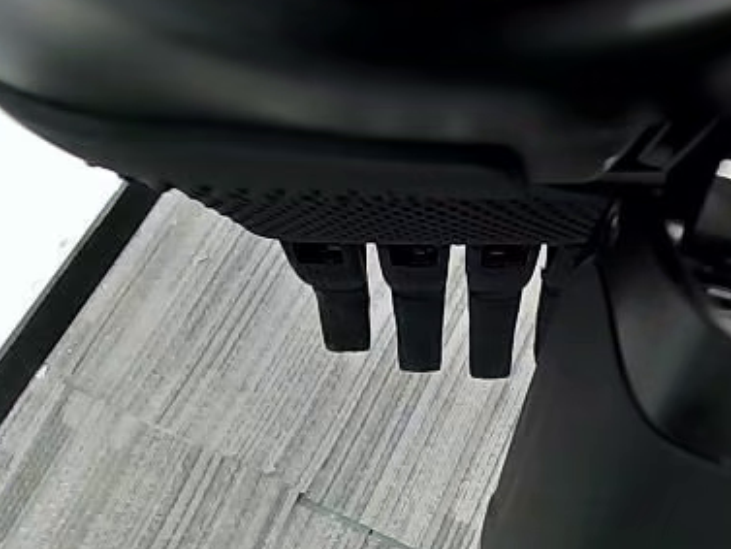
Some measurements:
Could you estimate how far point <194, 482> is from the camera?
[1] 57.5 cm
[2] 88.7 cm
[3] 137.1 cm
[1] 57.5 cm
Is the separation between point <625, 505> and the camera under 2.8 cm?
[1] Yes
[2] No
[2] No
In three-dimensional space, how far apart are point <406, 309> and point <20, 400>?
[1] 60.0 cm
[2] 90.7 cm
[1] 60.0 cm
